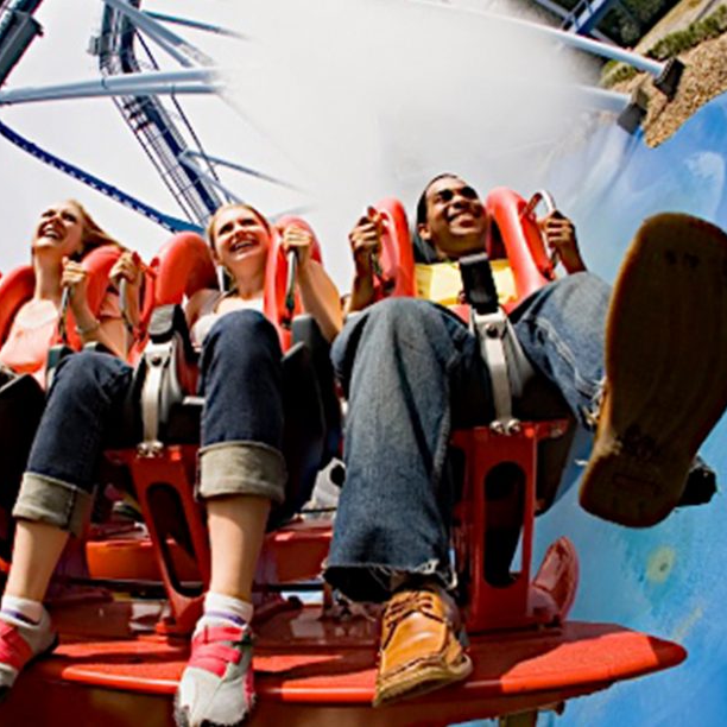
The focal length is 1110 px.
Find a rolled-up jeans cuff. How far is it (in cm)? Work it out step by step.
Pixel: (241, 471)
Opposite edges: (200, 467), (284, 474)
Size in the image = sqrt((284 - 200)^2 + (474 - 467)^2) = 84 px
Actual size ≈ 14.6 cm
Depth = focal length * actual size / size in the image = 1110 * 14.6 / 84 = 192.9 cm
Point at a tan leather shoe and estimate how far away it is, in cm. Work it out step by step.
Pixel: (418, 646)
Opposite edges: (402, 699), (436, 590)
Size in the image = sqrt((436 - 402)^2 + (699 - 590)^2) = 114 px
Actual size ≈ 16.4 cm
Depth = focal length * actual size / size in the image = 1110 * 16.4 / 114 = 159.7 cm
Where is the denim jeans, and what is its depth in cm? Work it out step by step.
Pixel: (422, 411)
Opposite edges: (324, 576), (581, 272)
Size in the image = sqrt((581 - 324)^2 + (576 - 272)^2) = 398 px
Actual size ≈ 68.1 cm
Depth = focal length * actual size / size in the image = 1110 * 68.1 / 398 = 189.9 cm
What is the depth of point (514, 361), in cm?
200.5
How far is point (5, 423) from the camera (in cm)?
238.1
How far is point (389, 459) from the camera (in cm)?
181.8
